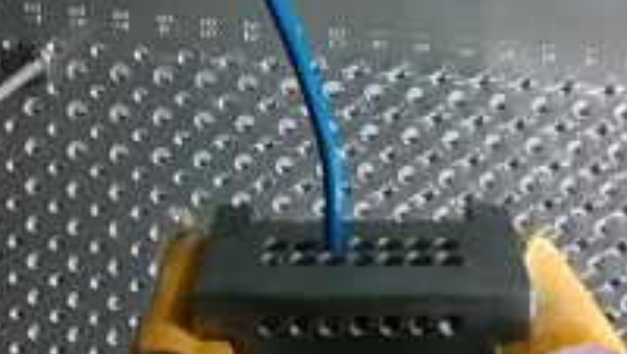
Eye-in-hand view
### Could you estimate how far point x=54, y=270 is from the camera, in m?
Depth: 0.481 m.

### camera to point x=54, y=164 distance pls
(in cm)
Depth: 46.2 cm.

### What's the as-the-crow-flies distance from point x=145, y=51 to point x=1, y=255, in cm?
The distance is about 13.1 cm.

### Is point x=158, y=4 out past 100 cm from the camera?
no

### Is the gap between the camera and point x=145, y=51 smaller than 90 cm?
yes

